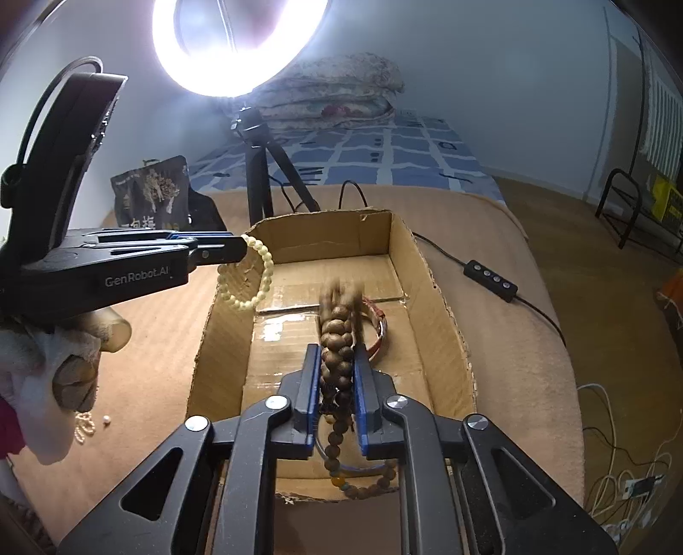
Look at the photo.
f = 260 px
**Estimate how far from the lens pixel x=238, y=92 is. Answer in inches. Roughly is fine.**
9 in

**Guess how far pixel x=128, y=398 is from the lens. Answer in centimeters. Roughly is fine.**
19 cm

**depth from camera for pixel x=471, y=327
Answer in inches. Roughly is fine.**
9 in

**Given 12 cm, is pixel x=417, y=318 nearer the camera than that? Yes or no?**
no

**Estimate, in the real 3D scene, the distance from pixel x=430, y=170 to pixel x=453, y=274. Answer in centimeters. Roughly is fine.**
37 cm

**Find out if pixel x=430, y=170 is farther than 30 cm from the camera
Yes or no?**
yes

